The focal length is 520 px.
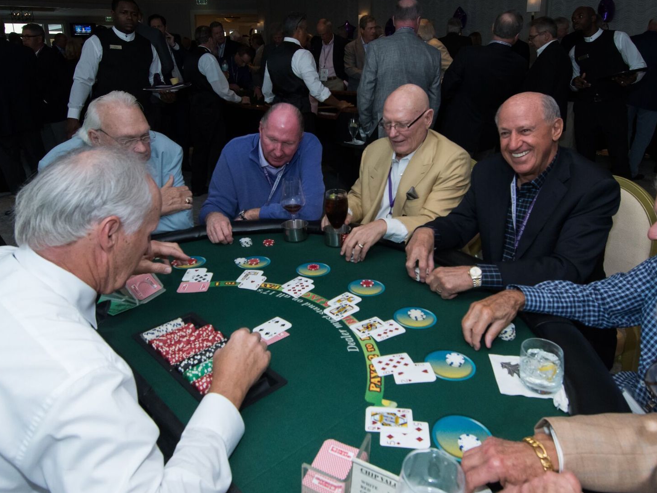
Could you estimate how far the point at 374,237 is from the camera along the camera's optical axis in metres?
2.04

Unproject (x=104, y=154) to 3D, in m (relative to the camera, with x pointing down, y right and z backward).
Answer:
(-0.20, -0.50, -1.15)

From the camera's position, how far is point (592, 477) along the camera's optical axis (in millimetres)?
1029

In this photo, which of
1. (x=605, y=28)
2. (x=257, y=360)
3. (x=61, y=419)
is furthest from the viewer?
(x=605, y=28)

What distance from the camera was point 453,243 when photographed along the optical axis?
7.55 ft

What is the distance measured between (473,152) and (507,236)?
125 inches

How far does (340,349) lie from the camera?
1.42m

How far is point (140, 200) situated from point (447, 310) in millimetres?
973

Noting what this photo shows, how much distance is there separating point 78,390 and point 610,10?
29.9 feet

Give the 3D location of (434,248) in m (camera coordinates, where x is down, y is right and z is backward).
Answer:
(0.01, 0.43, -2.13)

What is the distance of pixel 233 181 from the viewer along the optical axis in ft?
9.72

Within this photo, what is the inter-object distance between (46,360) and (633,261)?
2218mm

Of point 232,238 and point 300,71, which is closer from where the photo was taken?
point 232,238

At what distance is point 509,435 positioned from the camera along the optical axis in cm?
112

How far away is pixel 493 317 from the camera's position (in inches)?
57.4

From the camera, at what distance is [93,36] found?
4.71 meters

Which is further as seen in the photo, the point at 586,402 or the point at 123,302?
the point at 123,302

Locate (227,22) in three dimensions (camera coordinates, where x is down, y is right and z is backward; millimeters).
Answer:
(-9600, -4365, -22496)

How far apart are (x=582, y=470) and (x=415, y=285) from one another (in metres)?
0.86

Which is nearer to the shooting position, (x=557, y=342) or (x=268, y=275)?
(x=557, y=342)

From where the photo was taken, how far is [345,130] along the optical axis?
557 cm

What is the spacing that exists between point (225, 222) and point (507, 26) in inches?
141

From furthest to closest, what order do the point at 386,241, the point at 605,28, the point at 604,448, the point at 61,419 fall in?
the point at 605,28
the point at 386,241
the point at 604,448
the point at 61,419
